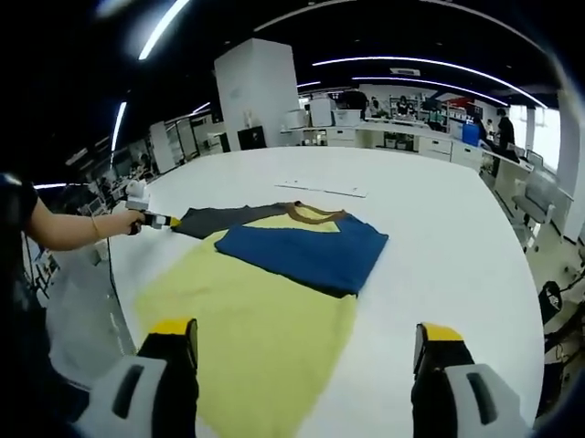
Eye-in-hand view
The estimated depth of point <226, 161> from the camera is 1146 millimetres.
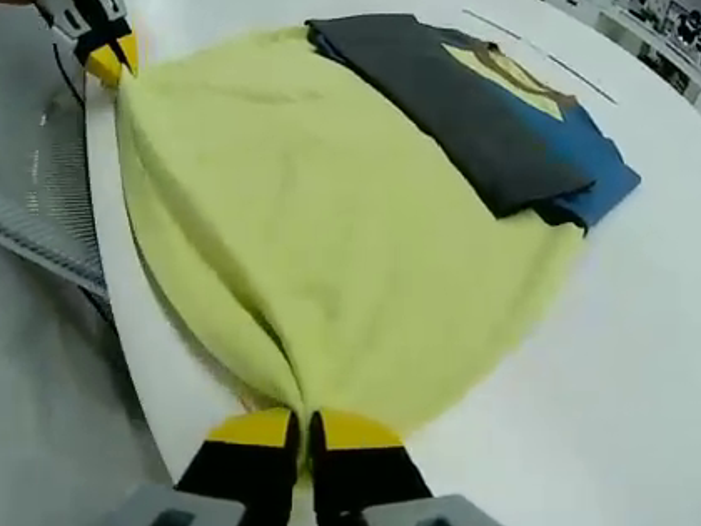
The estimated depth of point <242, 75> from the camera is 237 millimetres.
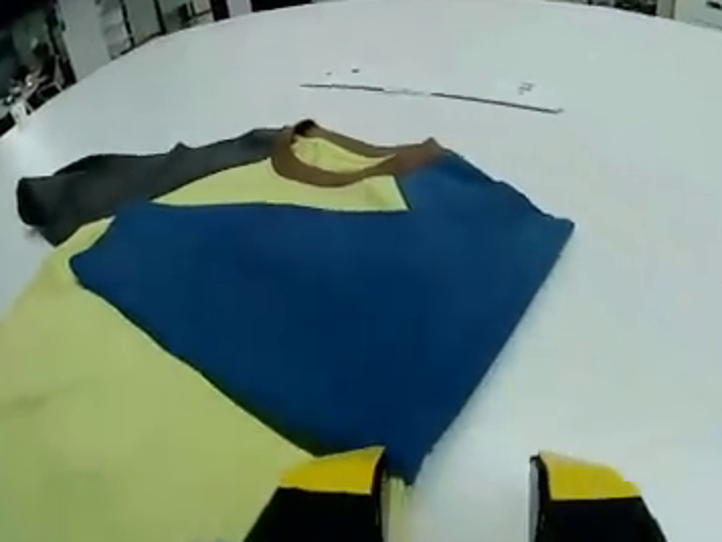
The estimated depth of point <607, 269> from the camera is 177 millimetres.
